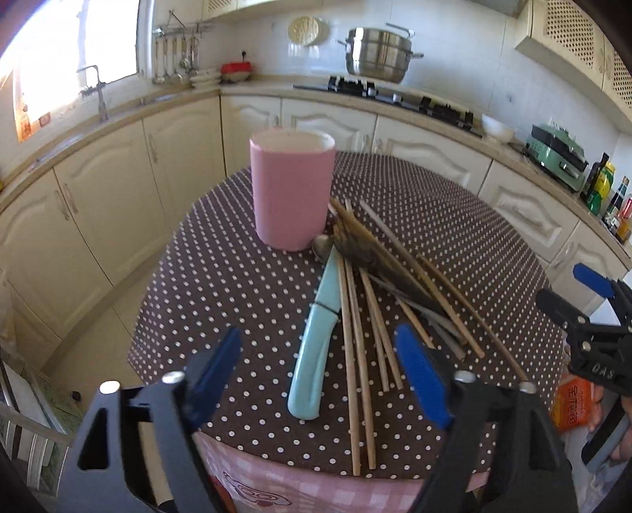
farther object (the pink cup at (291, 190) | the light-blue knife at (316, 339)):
The pink cup.
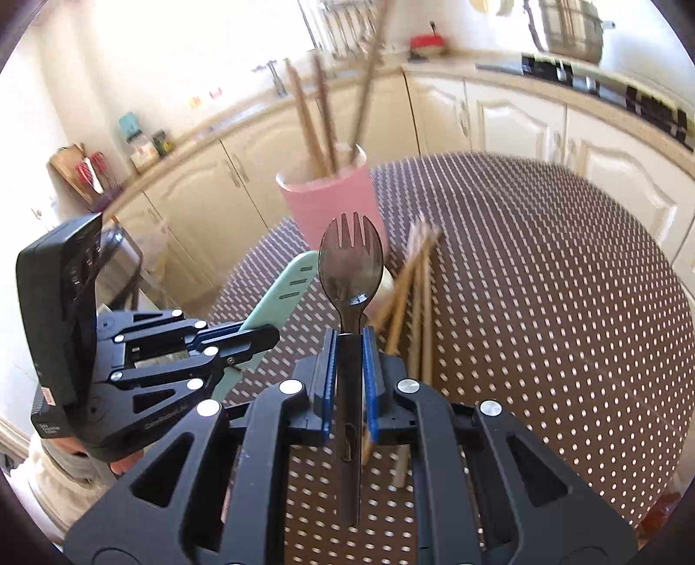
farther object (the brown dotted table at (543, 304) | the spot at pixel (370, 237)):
The brown dotted table at (543, 304).
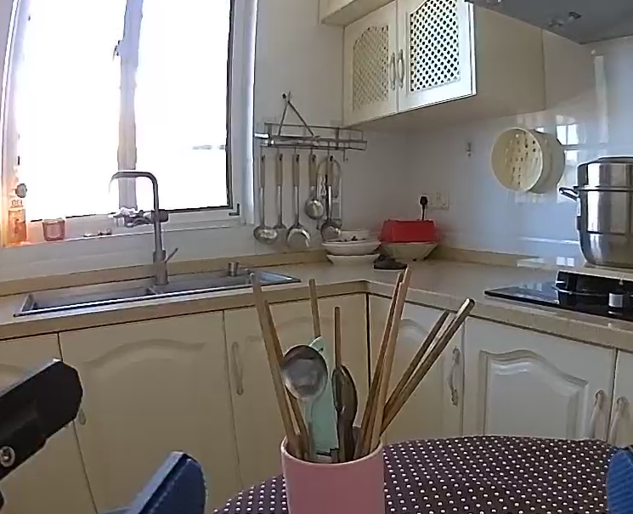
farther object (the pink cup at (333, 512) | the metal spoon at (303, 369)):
The metal spoon.
